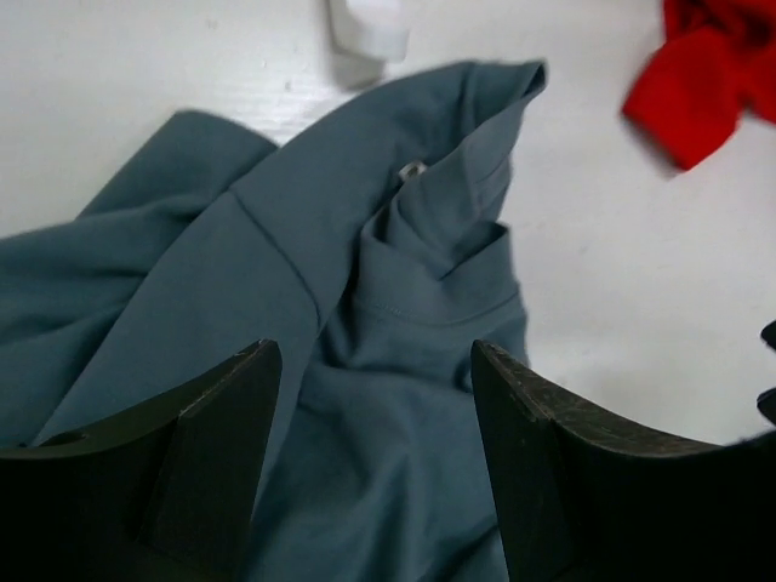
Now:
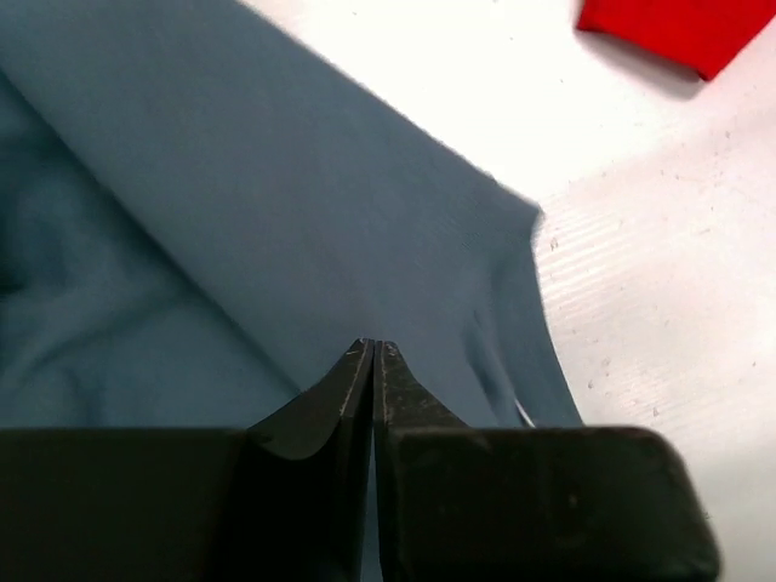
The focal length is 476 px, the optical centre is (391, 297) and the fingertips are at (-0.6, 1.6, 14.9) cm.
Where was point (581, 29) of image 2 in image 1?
[623, 112]
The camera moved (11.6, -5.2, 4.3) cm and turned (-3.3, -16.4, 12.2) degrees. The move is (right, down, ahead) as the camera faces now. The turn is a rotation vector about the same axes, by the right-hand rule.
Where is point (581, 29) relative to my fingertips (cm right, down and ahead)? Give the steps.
In image 1: (623, 112)
Lens distortion: small
Corrected for the turn = (623, 112) rotated by (3.3, 16.4, -12.2) degrees = (772, -35)
Parallax in x = 772 − 581 = 191 px
Pixels from centre = 772 − 391 = 381 px
Depth = (focal length × move right − pixels from centre × move ahead) ÷ parallax = (476 × 11.6 − 381 × 4.3) ÷ 191 = (5521.6 − 1638.3) ÷ 191 = 3883.3 ÷ 191 = 20.3 cm
Right of the camera ≈ 8.2 cm
Down from the camera ≈ -11.6 cm
From the fingertips = (right, down, depth) − fingertips = (8.2, -11.6, 20.3) − (-0.6, 1.6, 14.9) = (8.8, -13.2, 5.4) cm
Is that point where the fingertips would close? no
